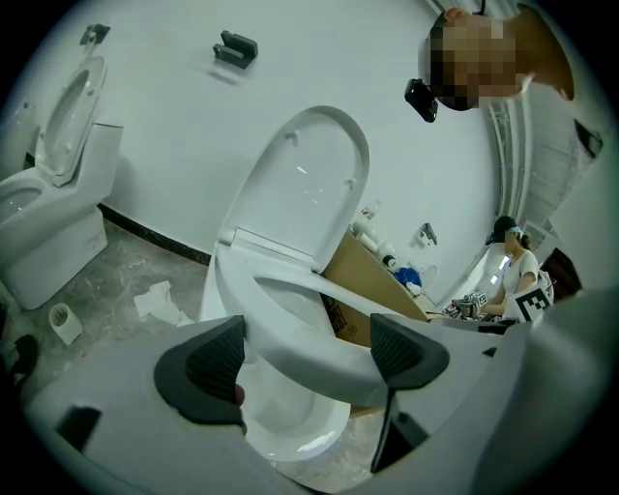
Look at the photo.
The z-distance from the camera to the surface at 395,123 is 60.6 centimeters.
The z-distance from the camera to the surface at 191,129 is 42.3 centimeters.
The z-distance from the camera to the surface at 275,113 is 49.6 centimeters.
